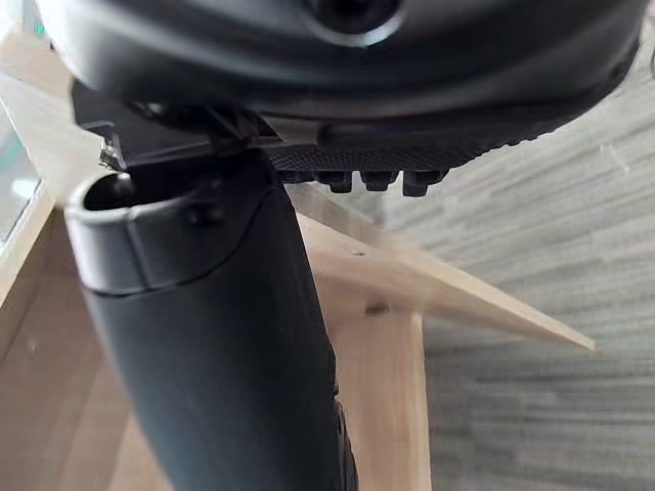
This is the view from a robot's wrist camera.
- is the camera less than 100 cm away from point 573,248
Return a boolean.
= True
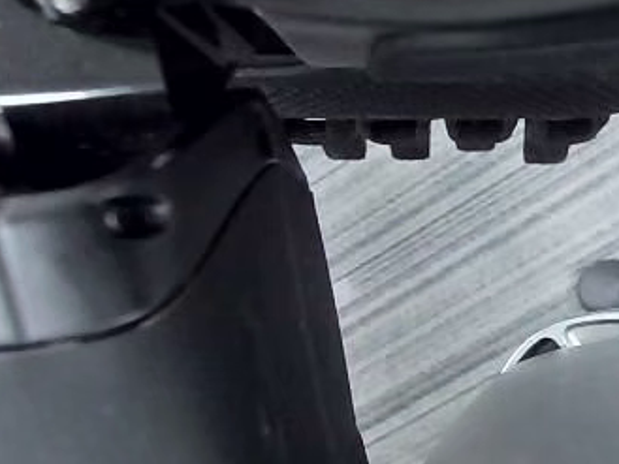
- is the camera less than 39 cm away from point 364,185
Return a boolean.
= False
